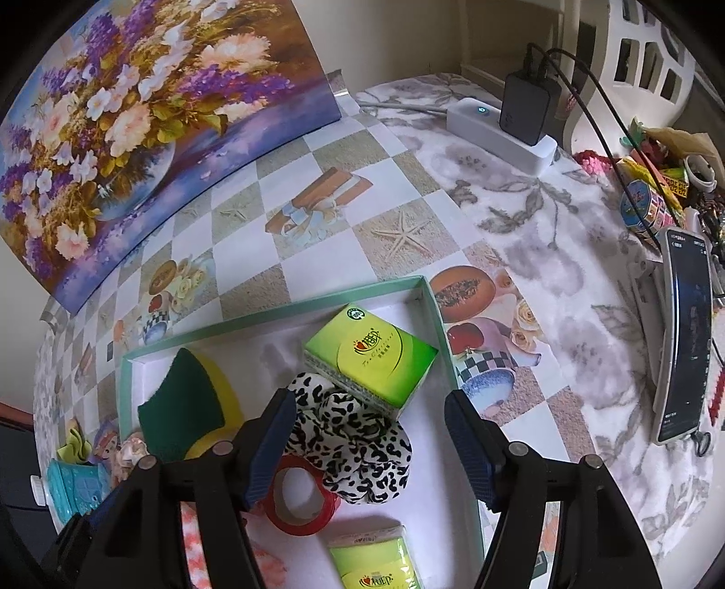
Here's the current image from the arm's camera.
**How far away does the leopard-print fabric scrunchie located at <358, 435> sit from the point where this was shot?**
Around 0.137 m.

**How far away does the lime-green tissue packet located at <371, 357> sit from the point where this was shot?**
Around 0.145 m.

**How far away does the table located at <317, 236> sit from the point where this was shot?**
Around 0.222 m.

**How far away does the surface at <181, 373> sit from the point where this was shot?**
Around 0.172 m.

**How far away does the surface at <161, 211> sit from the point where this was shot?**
Around 0.280 m.

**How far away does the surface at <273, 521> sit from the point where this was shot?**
Around 0.139 m.

